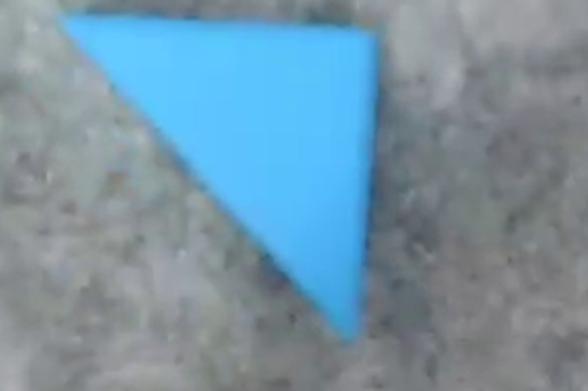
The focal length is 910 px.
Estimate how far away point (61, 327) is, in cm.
11.3
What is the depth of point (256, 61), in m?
0.10
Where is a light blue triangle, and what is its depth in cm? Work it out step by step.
Pixel: (258, 144)
Opposite edges: (202, 182), (369, 31)
Size in pixels = √((369 − 202)² + (182 − 31)²) = 225 px
True size ≈ 2.4 cm
Depth = focal length × true size ÷ size in pixels = 910 × 2.4 ÷ 225 = 9.7 cm
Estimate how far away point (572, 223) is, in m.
0.11
